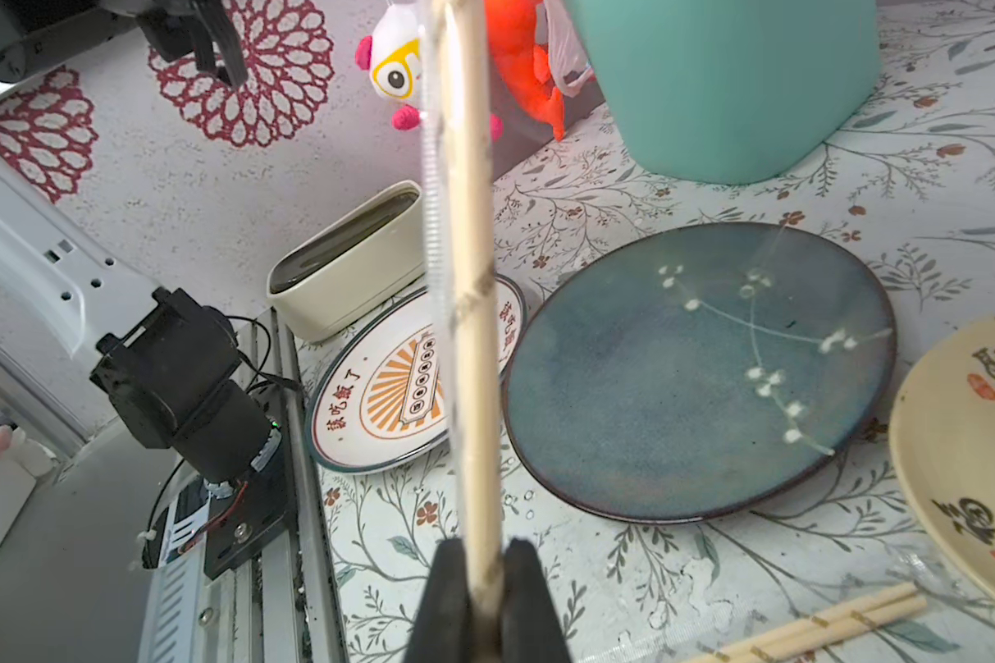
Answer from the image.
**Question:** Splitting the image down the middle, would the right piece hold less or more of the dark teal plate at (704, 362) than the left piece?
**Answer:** More

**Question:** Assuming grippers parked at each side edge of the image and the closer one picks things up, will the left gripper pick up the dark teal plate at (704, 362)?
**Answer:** No

